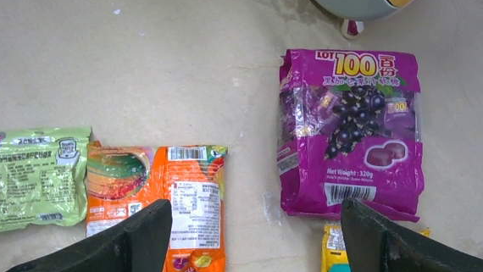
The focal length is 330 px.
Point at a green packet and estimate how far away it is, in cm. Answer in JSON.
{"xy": [36, 165], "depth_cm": 30.6}
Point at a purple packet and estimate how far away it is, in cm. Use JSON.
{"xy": [349, 136], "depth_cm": 30.2}
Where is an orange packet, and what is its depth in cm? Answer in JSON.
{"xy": [127, 177], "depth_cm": 29.8}
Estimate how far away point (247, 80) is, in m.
0.363
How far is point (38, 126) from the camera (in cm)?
32.6
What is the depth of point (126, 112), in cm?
34.0
